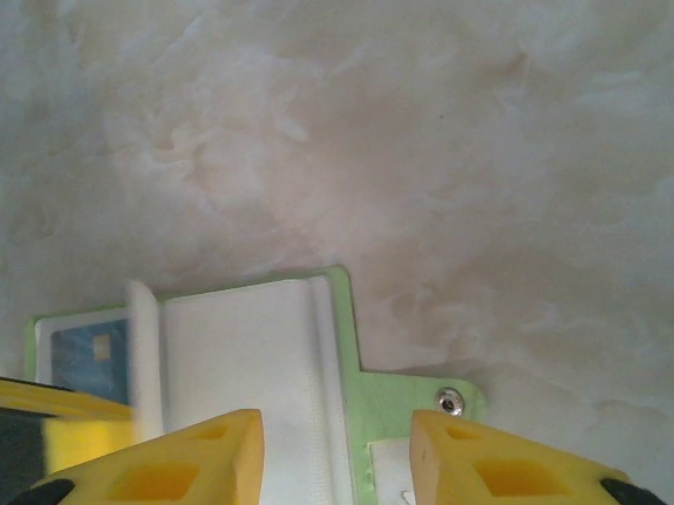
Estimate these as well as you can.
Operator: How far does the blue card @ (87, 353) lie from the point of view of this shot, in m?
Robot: It's 0.210 metres away.
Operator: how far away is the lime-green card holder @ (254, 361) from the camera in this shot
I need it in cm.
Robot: Around 17.4 centimetres.
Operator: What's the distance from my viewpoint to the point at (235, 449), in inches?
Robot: It's about 2.8 inches away.
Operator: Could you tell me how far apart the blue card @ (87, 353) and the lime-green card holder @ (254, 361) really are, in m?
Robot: About 0.092 metres apart.
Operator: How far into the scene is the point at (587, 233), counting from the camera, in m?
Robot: The camera is 0.146 metres from the point at (587, 233).
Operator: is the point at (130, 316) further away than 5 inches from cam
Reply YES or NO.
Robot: YES
